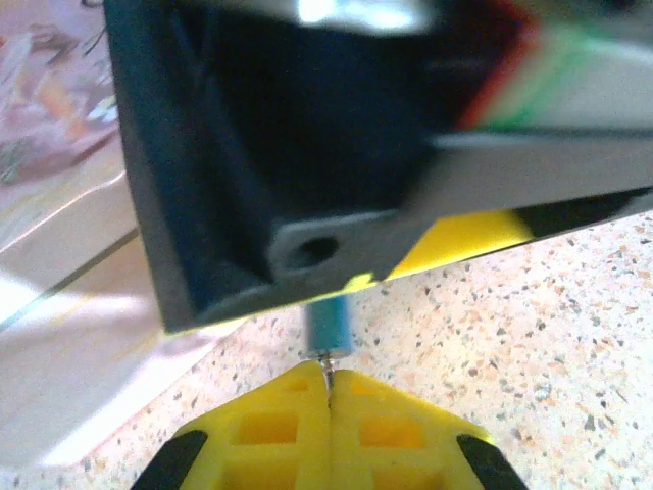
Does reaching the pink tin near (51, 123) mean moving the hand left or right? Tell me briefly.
The pink tin near (51, 123) lies to the gripper's left.
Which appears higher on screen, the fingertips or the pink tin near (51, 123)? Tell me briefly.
In the image, the pink tin near (51, 123) appears higher than the fingertips.
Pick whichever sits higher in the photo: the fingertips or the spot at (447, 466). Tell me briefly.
In the photo, the fingertips appear higher than the spot at (447, 466).
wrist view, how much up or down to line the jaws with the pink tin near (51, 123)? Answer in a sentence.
In the end effector frame, the vertical misalignment between the approach axis and the pink tin near (51, 123) is 5.4 cm up.
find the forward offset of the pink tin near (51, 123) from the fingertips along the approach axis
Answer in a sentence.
Along the gripper's pointing direction, the pink tin near (51, 123) lies ahead of the fingertips by 4.1 cm.
